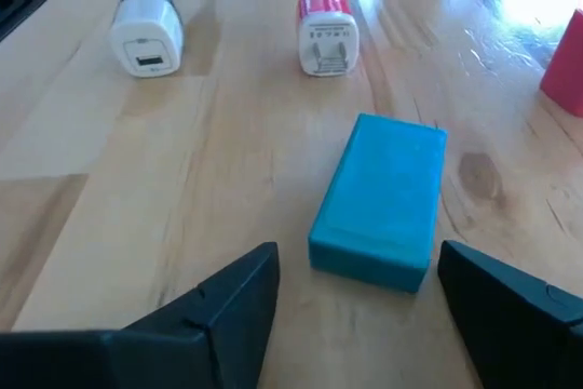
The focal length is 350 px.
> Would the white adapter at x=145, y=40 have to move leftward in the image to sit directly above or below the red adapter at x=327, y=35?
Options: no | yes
no
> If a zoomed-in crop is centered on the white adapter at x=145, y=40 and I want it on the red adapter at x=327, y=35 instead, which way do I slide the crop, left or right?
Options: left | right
right
